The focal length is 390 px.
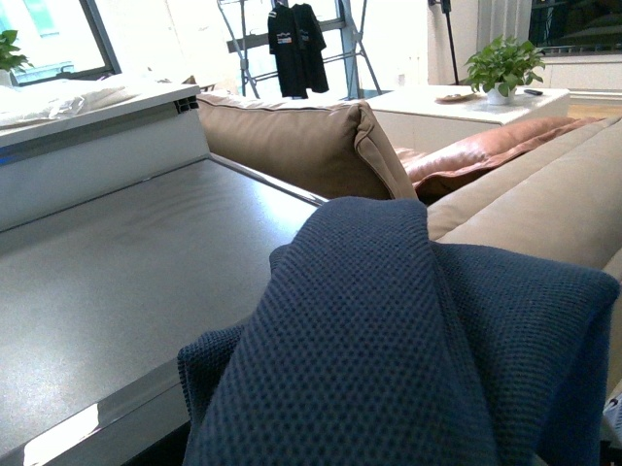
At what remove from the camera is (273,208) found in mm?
433

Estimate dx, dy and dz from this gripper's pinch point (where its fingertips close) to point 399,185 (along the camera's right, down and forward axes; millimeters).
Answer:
(157, -117, 627)

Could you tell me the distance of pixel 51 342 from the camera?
278mm

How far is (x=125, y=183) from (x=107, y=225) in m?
0.15

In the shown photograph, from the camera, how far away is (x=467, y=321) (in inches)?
2.68

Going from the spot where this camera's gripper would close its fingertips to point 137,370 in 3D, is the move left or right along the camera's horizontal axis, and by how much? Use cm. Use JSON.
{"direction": "left", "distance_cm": 11.8}

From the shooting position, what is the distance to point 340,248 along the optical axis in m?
0.07

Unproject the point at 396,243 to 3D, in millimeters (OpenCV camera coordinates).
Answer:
(16, 1, 72)

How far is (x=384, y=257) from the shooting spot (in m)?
0.07

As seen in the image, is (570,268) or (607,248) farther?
(607,248)

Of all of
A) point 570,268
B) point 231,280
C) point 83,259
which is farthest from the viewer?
point 83,259

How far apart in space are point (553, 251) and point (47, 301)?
584 millimetres

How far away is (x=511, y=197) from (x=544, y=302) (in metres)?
0.63

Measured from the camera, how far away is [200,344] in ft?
0.26

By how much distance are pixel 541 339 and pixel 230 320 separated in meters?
0.23

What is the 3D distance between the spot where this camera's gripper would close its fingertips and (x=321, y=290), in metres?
0.04

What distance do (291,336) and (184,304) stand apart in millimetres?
251

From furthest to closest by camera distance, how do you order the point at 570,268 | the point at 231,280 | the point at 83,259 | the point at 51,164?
the point at 51,164
the point at 83,259
the point at 231,280
the point at 570,268

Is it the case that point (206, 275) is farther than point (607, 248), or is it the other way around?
point (607, 248)

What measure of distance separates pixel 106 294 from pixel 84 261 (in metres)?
0.09

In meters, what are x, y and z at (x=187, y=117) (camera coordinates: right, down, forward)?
(-0.207, -0.202, 0.647)

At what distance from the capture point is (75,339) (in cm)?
27.7

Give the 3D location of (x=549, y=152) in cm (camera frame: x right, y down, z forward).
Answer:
(52.9, -19.0, 85.2)

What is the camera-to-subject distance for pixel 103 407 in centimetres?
21.6

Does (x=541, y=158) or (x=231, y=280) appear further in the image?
(x=541, y=158)

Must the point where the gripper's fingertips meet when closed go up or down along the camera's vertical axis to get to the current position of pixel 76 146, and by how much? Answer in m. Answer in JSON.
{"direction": "up", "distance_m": 0.149}

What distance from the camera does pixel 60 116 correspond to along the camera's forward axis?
1.736ft
